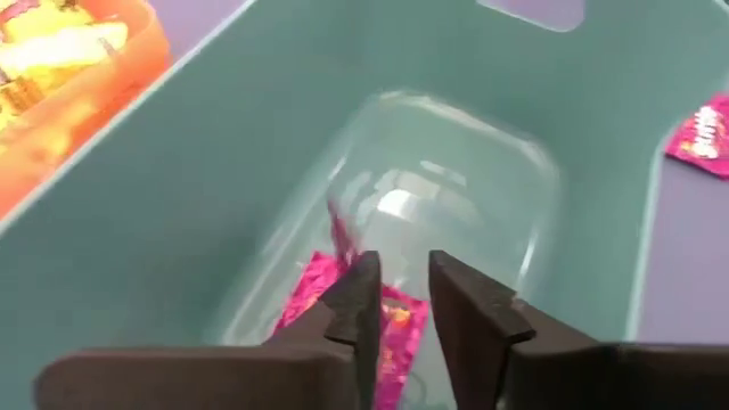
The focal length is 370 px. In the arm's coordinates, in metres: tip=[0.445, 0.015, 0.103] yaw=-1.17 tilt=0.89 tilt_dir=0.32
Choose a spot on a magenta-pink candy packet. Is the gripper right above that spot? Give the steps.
Magenta-pink candy packet: pixel (697, 147)
Going straight down, the gripper lands at: (367, 343)
Error right in the picture ≈ 0.244 m
Error up in the picture ≈ 0.141 m
Picture right, in the arm's axes = (cos(yaw), sin(yaw)) = (cos(-1.17), sin(-1.17)) = (0.390, -0.921)
Picture up, in the arm's axes = (-sin(yaw), cos(yaw)) = (0.921, 0.390)
Move = error right × picture right + error up × picture up = 0.244 × (0.390, -0.921) + 0.141 × (0.921, 0.390) = (0.225, -0.170) m
Target = tip + move = (0.445, 0.015) + (0.225, -0.170) = (0.670, -0.155) m
Length of the move = √(0.225² + (-0.170)²) = 0.282 m
Lined up (within 0.02 m)? 0.282 ≥ 0.02, so no
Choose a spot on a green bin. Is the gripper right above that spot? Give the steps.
Green bin: pixel (474, 123)
Going straight down, the gripper lands at: (367, 343)
Error right in the picture ≈ 0.076 m
Error up in the picture ≈ 0.151 m
Picture right, in the arm's axes = (cos(yaw), sin(yaw)) = (cos(-1.17), sin(-1.17)) = (0.390, -0.921)
Picture up, in the arm's axes = (-sin(yaw), cos(yaw)) = (0.921, 0.390)
Move = error right × picture right + error up × picture up = 0.076 × (0.390, -0.921) + 0.151 × (0.921, 0.390) = (0.169, -0.011) m
Target = tip + move = (0.445, 0.015) + (0.169, -0.011) = (0.614, 0.004) m
Length of the move = √(0.169² + (-0.011)²) = 0.169 m
Lined up (within 0.02 m)? 0.169 ≥ 0.02, so no
